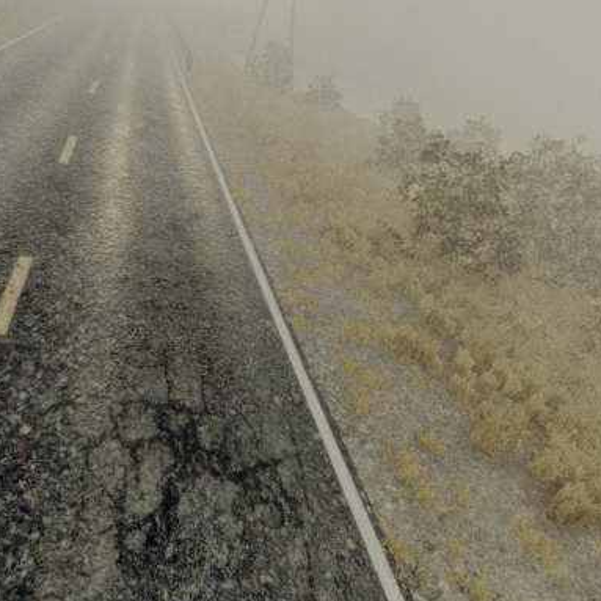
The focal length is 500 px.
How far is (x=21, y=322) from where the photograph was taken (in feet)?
19.1

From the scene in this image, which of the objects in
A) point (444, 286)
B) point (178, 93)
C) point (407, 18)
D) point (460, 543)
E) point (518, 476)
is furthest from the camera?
point (407, 18)

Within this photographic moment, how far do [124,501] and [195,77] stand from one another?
26.0 metres

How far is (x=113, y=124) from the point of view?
44.4 ft

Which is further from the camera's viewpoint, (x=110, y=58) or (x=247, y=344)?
(x=110, y=58)

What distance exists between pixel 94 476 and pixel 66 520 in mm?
440

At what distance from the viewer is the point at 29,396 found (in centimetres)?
502

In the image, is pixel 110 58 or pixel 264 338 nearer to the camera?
pixel 264 338

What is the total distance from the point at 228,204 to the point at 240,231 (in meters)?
1.37

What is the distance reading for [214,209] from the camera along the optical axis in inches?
423

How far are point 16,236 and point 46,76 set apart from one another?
11822 millimetres

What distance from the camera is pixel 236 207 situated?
1134 cm

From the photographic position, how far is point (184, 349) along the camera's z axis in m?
6.42

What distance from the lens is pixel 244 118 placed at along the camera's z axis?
19541 millimetres

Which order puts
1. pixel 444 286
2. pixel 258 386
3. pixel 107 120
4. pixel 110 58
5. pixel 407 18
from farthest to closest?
1. pixel 407 18
2. pixel 110 58
3. pixel 107 120
4. pixel 444 286
5. pixel 258 386

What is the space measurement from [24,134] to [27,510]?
9.58 metres

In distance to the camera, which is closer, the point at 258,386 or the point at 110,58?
the point at 258,386

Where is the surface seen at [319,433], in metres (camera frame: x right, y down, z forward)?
(0.21, 1.50, 6.04)

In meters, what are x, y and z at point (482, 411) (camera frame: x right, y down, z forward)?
(2.61, 1.55, 7.51)

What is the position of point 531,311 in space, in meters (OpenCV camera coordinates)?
(5.20, 0.18, 11.53)

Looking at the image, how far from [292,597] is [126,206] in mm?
7255

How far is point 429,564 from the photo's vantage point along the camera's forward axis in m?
5.24

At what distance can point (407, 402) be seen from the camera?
7366 mm
